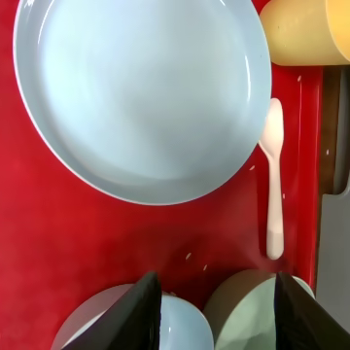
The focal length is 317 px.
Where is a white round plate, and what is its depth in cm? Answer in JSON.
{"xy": [143, 92], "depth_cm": 22.8}
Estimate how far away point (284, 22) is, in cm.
24.0
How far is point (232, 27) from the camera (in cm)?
25.2
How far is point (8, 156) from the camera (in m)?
0.191
